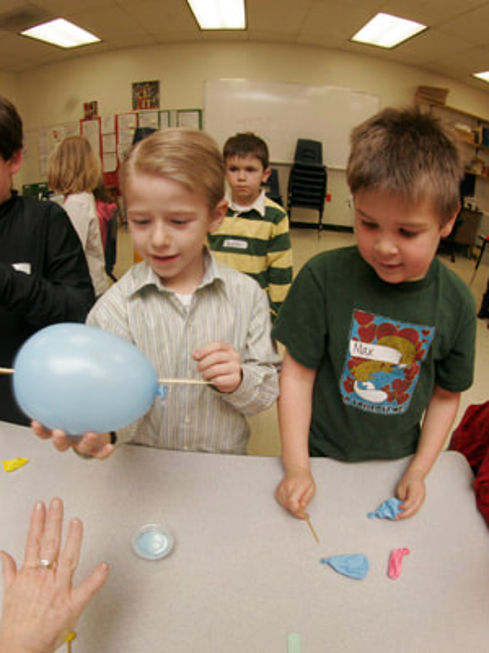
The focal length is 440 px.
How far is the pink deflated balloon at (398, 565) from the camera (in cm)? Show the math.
Opposite edges: (403, 547), (390, 578)
Physical span ≈ 6.7 cm
Span in the image = √((403 - 390)² + (578 - 547)²) = 34 px
Distance from the camera = focal length · physical span / span in the image = 440 · 6.7 / 34 = 86.7 cm
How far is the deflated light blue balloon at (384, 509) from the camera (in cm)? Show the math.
Opposite edges: (371, 518), (397, 498)
Physical span ≈ 7.4 cm
Span in the image = √((397 - 371)² + (518 - 498)²) = 33 px
Distance from the camera = focal length · physical span / span in the image = 440 · 7.4 / 33 = 98.7 cm
